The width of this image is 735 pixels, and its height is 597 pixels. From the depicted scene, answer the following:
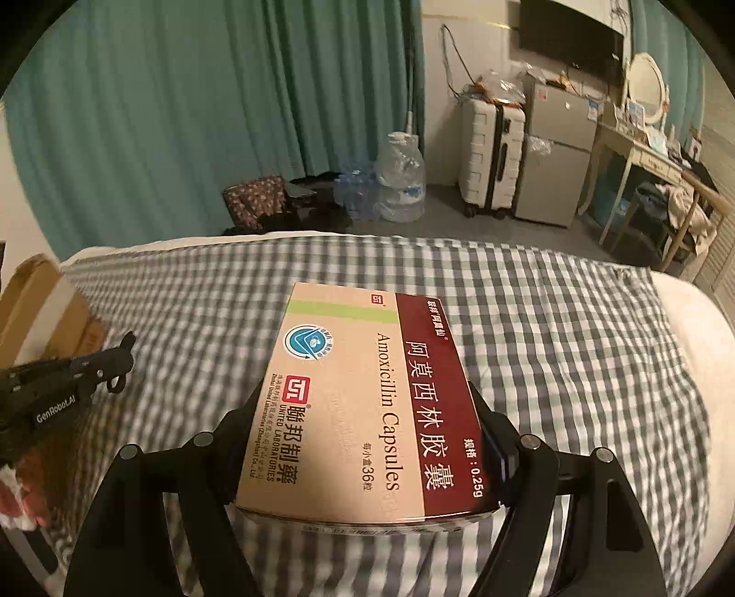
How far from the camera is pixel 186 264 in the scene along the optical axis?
0.308 meters

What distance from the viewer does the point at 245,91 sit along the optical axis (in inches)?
43.49

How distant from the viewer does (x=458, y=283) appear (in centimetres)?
25.3

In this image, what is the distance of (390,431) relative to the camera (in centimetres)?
8.6

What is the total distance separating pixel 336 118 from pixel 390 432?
1.901 m

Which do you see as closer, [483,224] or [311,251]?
[311,251]

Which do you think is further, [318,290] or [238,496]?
[318,290]

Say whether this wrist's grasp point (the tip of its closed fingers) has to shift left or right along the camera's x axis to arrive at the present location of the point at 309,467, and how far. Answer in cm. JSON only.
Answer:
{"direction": "left", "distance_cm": 1.8}

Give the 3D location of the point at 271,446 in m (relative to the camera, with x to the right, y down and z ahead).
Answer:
(-0.030, 0.043, 0.076)

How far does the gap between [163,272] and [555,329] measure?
0.459 meters

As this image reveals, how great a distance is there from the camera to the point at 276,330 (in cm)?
24.7

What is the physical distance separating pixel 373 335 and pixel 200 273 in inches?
10.89

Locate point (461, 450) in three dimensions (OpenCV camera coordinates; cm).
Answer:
(3.1, 4.7, 8.1)

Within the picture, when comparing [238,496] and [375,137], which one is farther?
[375,137]

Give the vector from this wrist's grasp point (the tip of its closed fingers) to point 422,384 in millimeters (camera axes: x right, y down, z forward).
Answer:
(19, -8, -26)

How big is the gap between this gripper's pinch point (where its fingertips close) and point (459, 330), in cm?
12.6

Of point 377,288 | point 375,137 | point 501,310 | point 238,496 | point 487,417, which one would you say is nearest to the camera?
point 238,496

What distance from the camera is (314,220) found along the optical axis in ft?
4.467

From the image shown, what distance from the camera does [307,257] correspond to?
0.949 feet

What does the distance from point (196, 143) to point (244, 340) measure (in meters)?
1.179

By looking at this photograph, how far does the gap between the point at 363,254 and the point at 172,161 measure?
1049 mm

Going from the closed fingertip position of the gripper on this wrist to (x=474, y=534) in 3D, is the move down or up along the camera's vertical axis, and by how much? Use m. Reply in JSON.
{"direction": "down", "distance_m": 0.104}

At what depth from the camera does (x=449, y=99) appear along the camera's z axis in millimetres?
1250

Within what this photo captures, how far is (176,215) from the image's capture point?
0.891 metres

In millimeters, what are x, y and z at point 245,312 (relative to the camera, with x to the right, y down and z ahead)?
(-121, 5, 261)

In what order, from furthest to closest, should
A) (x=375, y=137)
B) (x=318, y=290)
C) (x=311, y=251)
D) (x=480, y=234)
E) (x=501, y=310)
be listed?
(x=375, y=137) → (x=480, y=234) → (x=311, y=251) → (x=501, y=310) → (x=318, y=290)

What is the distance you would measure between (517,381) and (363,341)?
14.7cm
